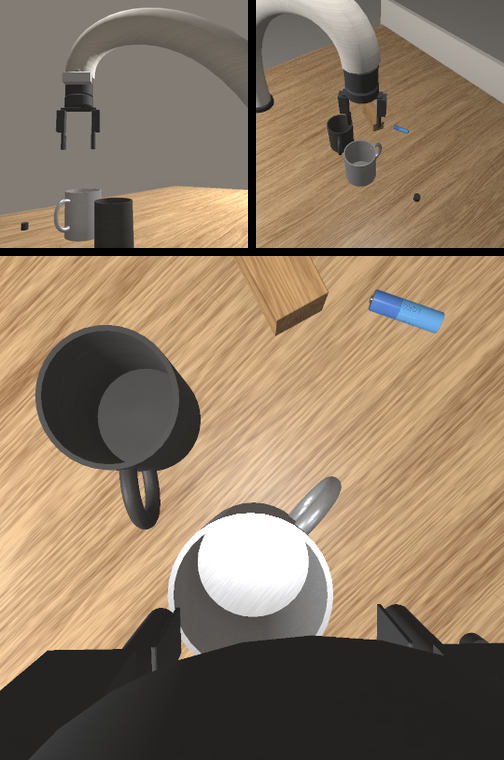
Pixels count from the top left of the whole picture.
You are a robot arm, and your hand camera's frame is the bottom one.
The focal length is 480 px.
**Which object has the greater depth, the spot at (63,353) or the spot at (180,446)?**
the spot at (180,446)

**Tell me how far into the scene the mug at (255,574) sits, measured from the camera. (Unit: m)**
~0.346 metres

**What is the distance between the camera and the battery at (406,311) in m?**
~0.322 metres

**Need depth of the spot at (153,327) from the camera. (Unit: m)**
~0.339 metres

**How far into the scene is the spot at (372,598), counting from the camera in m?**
~0.349 metres

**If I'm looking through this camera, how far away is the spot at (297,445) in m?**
~0.343 metres

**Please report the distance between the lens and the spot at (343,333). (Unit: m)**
~0.337 metres

